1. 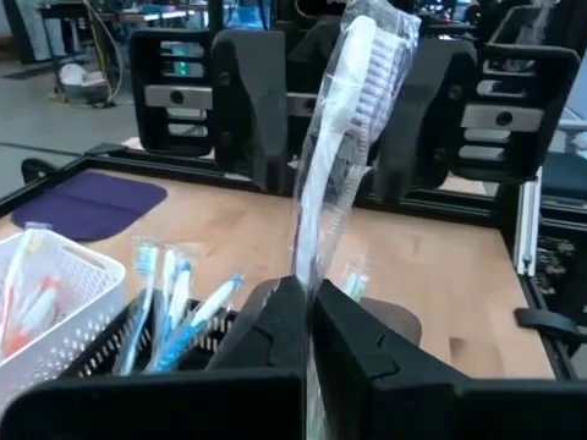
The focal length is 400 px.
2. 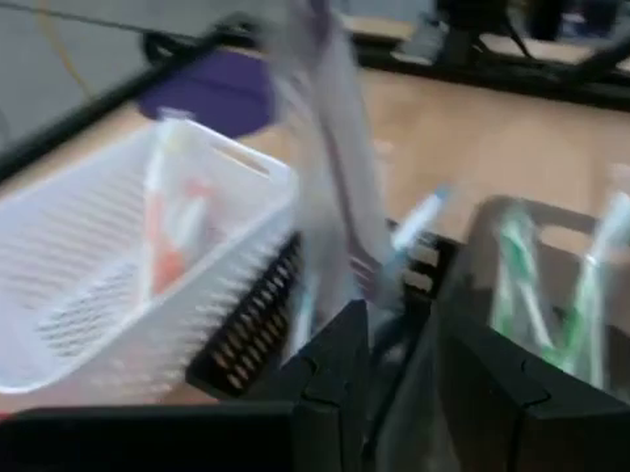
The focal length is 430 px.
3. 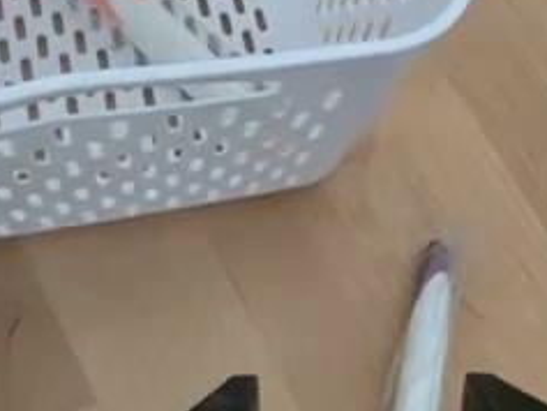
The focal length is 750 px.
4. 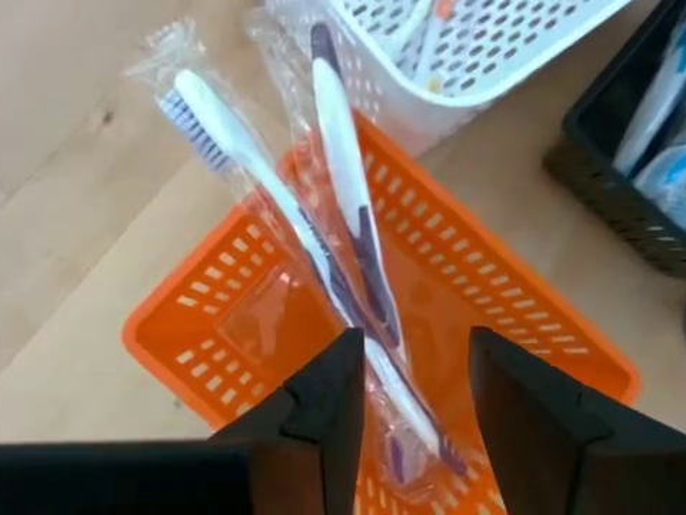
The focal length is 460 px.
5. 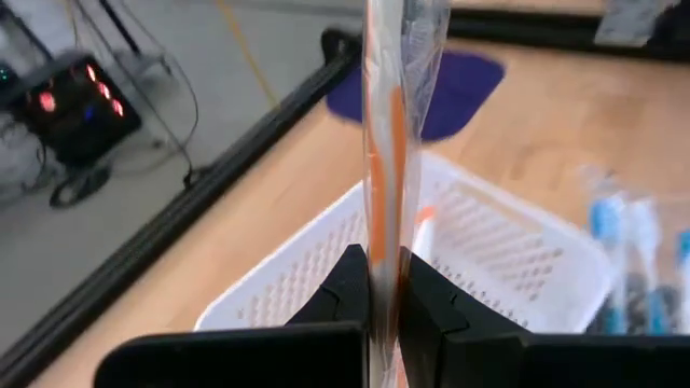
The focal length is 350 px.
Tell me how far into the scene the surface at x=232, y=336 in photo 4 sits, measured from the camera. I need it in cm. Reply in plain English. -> That's 20.8 centimeters.
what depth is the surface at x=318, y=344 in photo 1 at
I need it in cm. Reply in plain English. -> I'd estimate 9.1 centimeters.
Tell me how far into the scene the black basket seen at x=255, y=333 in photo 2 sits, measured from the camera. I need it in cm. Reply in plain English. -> It's 26.9 centimeters away.
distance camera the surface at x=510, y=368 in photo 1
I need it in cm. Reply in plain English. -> 38.4 centimeters.
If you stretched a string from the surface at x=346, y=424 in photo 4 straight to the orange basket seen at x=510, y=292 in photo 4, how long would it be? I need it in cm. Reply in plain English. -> Around 12.1 centimeters.
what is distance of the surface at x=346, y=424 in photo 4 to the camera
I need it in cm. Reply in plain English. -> I'd say 7.7 centimeters.
